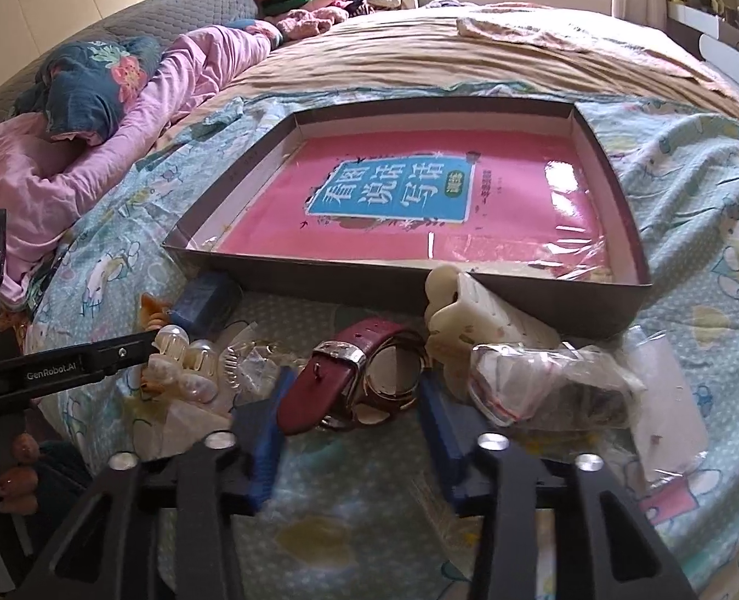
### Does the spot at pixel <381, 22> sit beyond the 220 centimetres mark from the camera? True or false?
false

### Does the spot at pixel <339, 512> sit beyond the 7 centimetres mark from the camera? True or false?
true

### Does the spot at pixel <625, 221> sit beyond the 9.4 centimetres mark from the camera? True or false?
true

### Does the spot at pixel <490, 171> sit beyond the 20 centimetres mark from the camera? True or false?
true

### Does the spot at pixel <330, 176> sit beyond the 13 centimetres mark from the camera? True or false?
true

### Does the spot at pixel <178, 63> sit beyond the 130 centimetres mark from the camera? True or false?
false

